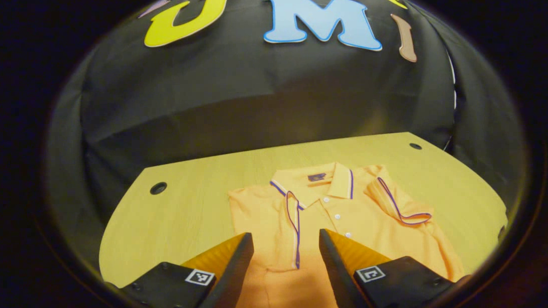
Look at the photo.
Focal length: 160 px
From the lens, pixel (351, 138) is about 20.7 in away.
From the viewpoint of this photo, pixel (151, 140) is 17.8 in away.
Pixel (395, 249) sits 5.5 in from the camera.
Taking depth into account, pixel (353, 194) and pixel (395, 249) are 5.8 in apart.
Between pixel (372, 86) and pixel (351, 138), the distance is 9.2 in.
From the lens, pixel (167, 160) is about 19.5 in away.
